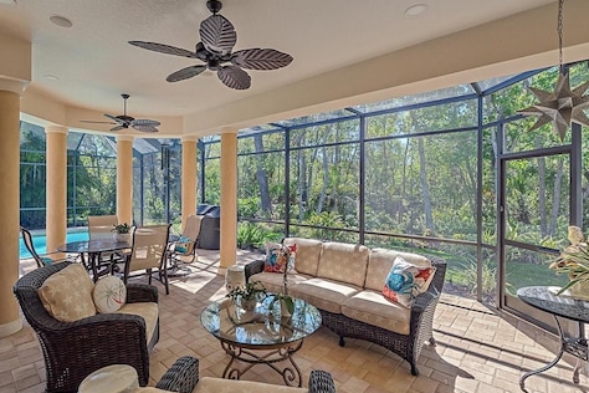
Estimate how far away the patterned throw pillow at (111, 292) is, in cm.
272.7
